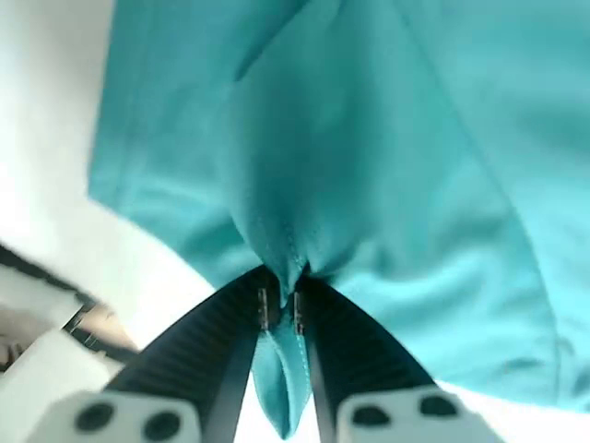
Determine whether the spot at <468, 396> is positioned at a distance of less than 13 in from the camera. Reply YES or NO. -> YES
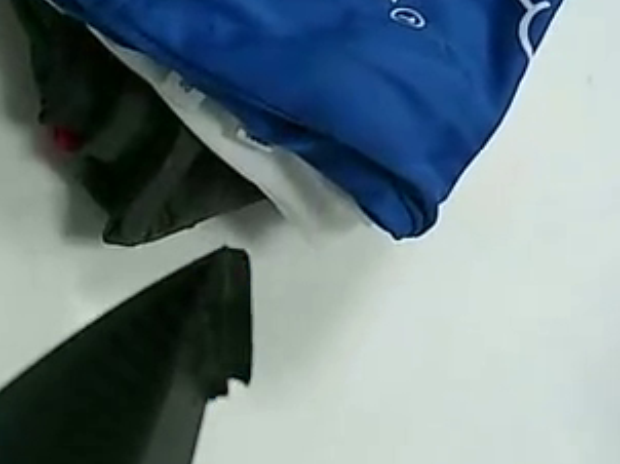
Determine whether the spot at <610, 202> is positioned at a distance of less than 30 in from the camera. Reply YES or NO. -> YES
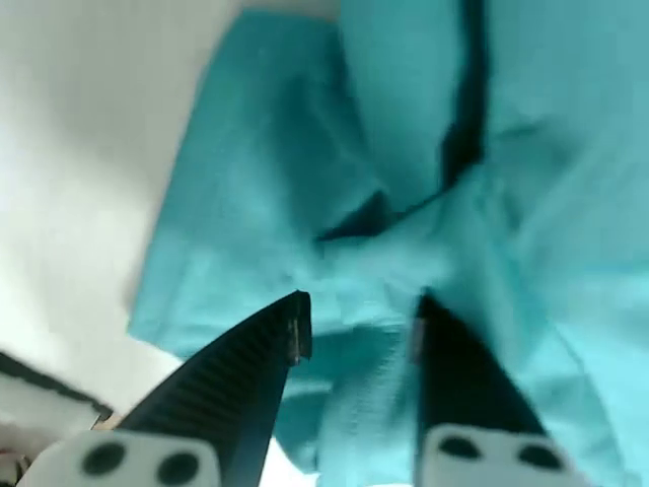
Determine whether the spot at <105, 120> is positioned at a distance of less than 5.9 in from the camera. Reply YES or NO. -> YES
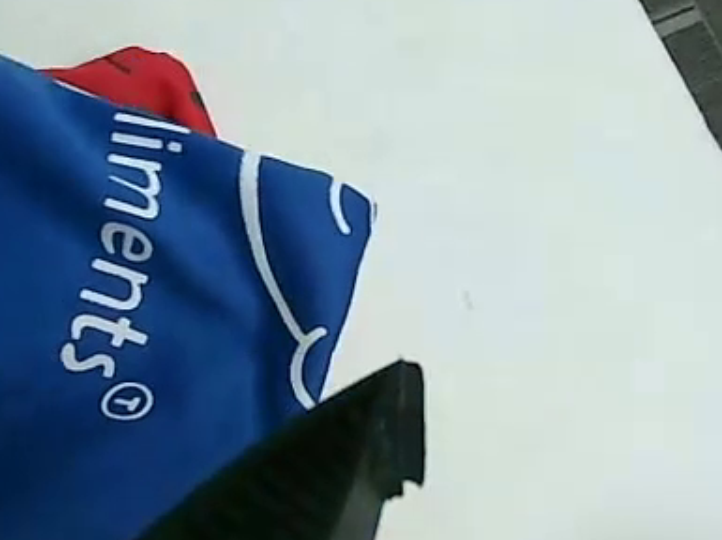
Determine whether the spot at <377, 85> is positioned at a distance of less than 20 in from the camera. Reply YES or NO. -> YES
